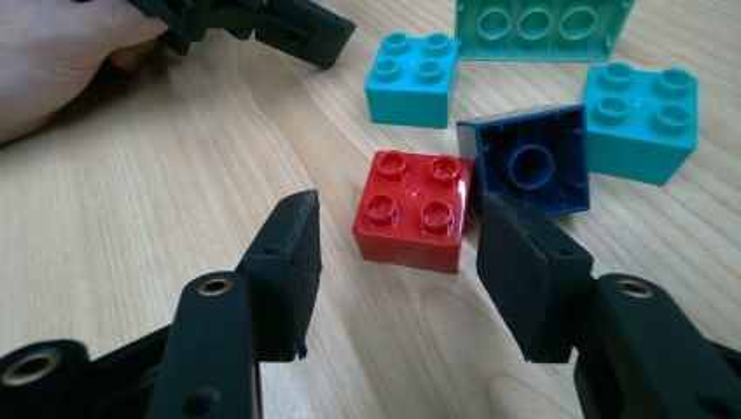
Q1. 47 mm wide hole, the teal two-by-two brick at (409, 82) pass or not
A1. yes

Q2. Estimate depth: the red block. No need to be exact.
A2. 110 mm

